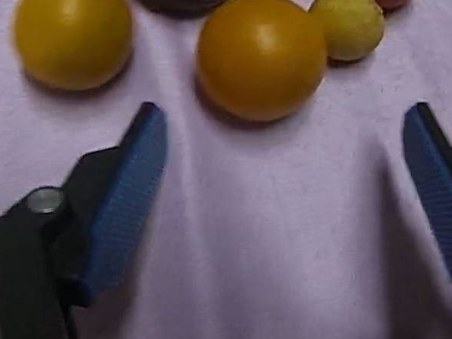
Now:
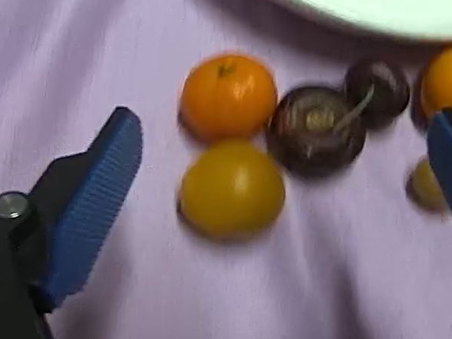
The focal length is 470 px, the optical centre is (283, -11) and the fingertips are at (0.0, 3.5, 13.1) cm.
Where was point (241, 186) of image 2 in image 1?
[70, 12]
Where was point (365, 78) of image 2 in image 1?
out of view
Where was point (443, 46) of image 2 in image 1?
out of view
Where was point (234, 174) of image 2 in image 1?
out of view
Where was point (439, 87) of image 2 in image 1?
out of view
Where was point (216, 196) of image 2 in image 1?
[38, 24]
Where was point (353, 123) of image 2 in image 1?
out of view
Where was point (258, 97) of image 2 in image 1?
out of view
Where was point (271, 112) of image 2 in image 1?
out of view
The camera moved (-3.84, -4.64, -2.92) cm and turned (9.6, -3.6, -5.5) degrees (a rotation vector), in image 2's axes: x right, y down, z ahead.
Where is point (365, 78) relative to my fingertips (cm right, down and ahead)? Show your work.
Match in image 1: out of view, so can't triangulate
Estimated depth ≈ 19.9 cm
Right of the camera = (x - centre x) · depth / focal length = (365 - 283) · 19.9 / 470 = 3.5 cm
Down from the camera = (y - centre y) · depth / focal length = (78 - (-11)) · 19.9 / 470 = 3.8 cm
Offset = (right, down, depth) - fingertips = (3.5, 3.8, 19.9) - (0.0, 3.5, 13.1) = (3.5, 0.3, 6.8) cm
Is that point where the fingertips would close? no
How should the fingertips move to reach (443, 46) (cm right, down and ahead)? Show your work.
Match in image 1: out of view, so can't triangulate
Estimated depth ≈ 24.9 cm
Right of the camera ≈ 8.9 cm
Down from the camera ≈ 3.2 cm
Offset = (right, down, depth) - fingertips = (8.9, 3.2, 24.9) - (0.0, 3.5, 13.1) = (8.9, -0.3, 11.8) cm
Is that point where the fingertips would close? no
